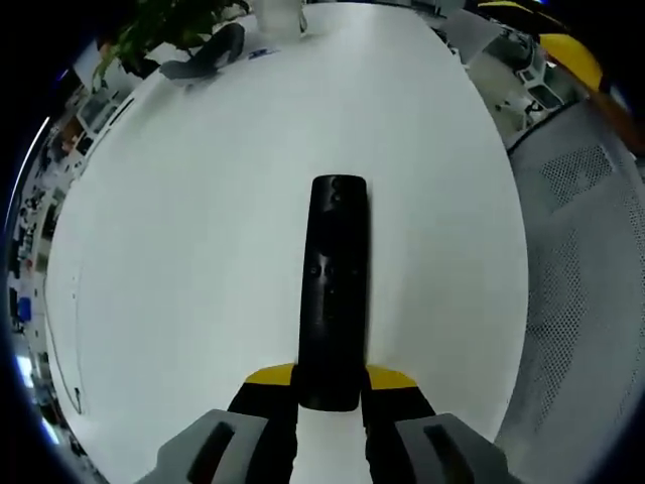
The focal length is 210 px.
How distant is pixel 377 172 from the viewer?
160mm

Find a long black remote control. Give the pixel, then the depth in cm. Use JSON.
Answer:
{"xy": [333, 292], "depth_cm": 11.3}

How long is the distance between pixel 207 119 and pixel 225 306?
0.231 m

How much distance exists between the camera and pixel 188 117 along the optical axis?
0.651ft

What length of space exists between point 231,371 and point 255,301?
5.8 centimetres

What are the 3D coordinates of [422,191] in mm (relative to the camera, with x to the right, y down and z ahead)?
(72, -54, 155)

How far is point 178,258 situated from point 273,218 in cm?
9.4

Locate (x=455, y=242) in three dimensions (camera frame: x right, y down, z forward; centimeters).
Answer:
(9.3, -1.2, 14.5)

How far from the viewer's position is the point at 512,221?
0.146 meters

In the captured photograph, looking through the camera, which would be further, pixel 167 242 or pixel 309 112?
pixel 309 112

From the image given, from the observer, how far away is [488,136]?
0.561 ft

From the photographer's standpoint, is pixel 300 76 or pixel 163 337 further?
pixel 300 76

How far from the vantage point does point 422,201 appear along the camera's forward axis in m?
0.153

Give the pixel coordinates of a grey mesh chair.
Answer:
[585,253]

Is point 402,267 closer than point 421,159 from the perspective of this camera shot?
Yes

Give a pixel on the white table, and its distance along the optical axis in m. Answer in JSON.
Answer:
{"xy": [182, 253], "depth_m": 0.151}

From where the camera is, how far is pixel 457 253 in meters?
0.143

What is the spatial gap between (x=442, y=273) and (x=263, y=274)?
128 mm

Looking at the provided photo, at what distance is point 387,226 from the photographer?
149mm

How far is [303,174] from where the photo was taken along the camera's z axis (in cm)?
16.1
